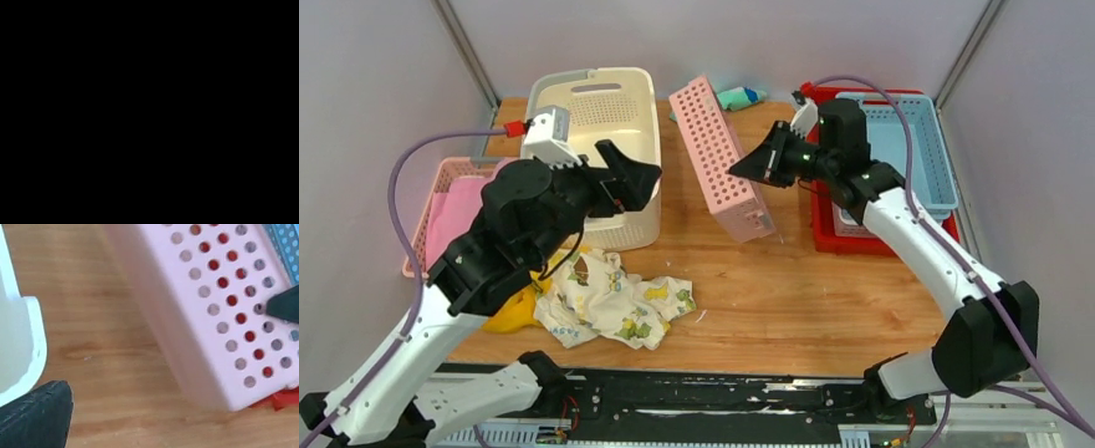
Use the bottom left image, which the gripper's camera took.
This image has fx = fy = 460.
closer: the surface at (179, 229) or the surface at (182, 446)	The surface at (179, 229).
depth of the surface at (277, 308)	322 millimeters.
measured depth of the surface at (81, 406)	536 millimeters.
